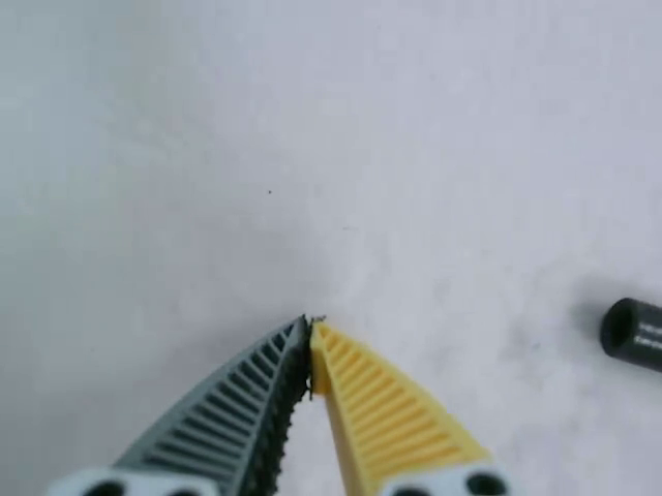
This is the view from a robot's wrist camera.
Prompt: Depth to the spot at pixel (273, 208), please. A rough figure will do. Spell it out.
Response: fifteen centimetres

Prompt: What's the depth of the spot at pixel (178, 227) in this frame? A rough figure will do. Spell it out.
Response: fifteen centimetres

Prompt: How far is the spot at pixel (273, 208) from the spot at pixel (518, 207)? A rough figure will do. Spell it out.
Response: eight centimetres

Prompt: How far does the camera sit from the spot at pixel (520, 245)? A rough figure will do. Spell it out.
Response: fourteen centimetres

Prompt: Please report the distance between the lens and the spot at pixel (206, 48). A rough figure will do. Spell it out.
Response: fifteen centimetres

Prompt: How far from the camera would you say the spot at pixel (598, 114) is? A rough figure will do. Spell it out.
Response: fifteen centimetres

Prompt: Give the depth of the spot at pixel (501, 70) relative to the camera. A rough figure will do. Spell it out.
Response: fifteen centimetres

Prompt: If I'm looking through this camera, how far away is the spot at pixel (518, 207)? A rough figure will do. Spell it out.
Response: fourteen centimetres

